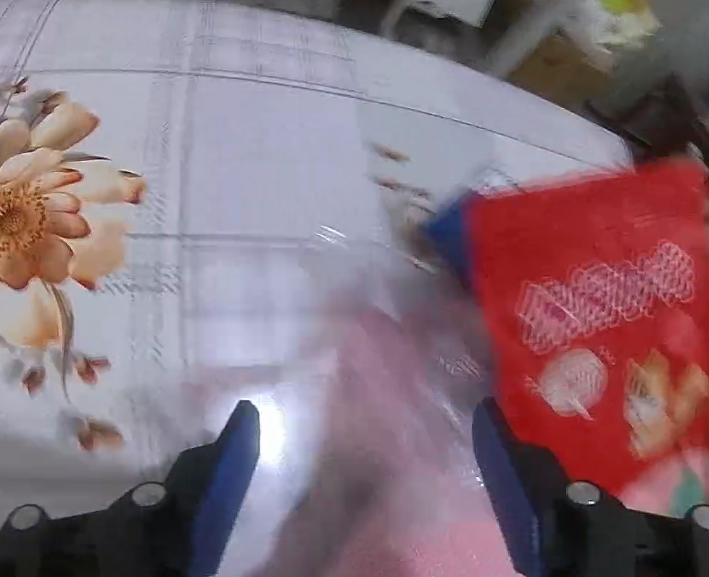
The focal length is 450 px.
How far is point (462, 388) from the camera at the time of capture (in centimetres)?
20.3

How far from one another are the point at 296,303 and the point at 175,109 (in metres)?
0.115

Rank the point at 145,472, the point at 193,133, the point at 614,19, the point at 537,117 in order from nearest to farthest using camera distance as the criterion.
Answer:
1. the point at 145,472
2. the point at 193,133
3. the point at 537,117
4. the point at 614,19

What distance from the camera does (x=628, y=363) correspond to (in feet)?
0.566

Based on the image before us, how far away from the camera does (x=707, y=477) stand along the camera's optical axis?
0.178m

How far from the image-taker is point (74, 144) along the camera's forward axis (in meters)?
0.167

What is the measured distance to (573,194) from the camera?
0.156 m

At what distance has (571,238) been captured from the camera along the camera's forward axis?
0.525 feet

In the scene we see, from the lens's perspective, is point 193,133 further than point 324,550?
Yes

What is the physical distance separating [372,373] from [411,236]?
0.251 feet

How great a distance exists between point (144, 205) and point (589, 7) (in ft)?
4.605

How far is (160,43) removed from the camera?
0.207 m

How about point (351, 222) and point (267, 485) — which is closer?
point (267, 485)

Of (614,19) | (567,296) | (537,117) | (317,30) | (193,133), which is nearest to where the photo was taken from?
(567,296)

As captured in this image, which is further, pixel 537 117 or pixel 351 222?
pixel 537 117

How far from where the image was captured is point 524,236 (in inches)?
6.14

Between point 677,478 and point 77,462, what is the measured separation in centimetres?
28.0

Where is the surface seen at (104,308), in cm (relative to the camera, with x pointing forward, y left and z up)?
(15.1, 9.5, -0.7)

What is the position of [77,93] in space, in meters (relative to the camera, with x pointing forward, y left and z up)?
(0.176, 0.139, 0.098)

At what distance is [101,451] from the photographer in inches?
5.17

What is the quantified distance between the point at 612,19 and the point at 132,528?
1820 mm

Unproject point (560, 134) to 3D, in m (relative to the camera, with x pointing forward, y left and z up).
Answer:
(0.344, -0.179, 0.136)
